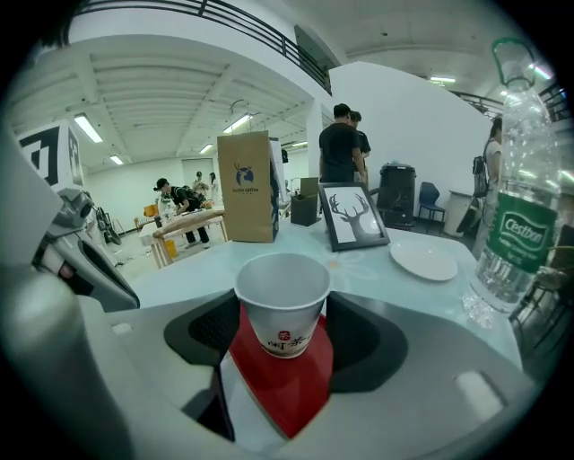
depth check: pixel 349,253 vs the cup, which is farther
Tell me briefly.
Farther: pixel 349,253
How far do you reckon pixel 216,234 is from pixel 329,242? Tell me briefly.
Straight line: 3.057 m.
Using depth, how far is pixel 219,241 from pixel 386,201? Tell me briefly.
Best guess: 3.038 m.
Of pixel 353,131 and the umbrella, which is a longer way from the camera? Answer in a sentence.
I can't see the umbrella here.
